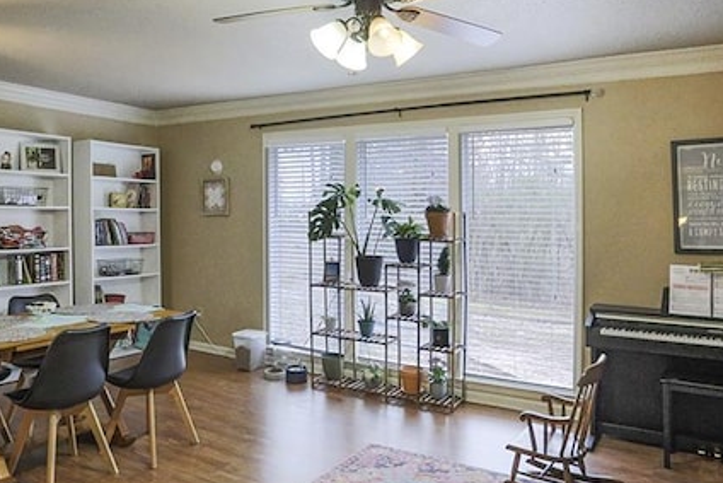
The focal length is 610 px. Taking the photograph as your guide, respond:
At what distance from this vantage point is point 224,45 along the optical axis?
12.8 feet

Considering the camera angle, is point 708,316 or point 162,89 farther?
point 162,89

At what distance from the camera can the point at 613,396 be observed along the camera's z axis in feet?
13.4

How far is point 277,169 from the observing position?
585 cm

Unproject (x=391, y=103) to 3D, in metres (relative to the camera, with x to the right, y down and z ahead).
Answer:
(0.24, -1.16, 5.18)

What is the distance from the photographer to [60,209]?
543 cm

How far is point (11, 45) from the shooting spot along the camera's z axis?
3.85 metres

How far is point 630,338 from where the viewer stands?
386 cm

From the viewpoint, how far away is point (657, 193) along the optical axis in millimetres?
4273

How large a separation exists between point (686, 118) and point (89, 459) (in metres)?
4.30

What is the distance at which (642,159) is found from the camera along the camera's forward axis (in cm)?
431

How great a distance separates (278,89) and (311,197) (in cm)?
100

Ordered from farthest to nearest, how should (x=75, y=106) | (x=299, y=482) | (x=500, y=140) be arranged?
(x=75, y=106) > (x=500, y=140) > (x=299, y=482)

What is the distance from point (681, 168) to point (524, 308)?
1415mm

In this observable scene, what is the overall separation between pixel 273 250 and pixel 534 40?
3063 mm

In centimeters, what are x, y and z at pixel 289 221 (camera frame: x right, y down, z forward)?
(-70, -19, 579)

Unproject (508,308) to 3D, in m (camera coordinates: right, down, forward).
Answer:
(1.12, 0.51, 4.78)

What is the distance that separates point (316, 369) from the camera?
557 centimetres

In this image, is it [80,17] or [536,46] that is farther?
[536,46]

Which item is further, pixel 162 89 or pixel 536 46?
pixel 162 89

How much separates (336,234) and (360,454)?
216 cm

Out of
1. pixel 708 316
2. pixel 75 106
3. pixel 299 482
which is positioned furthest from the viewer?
pixel 75 106

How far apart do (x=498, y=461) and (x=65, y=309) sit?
9.77 feet
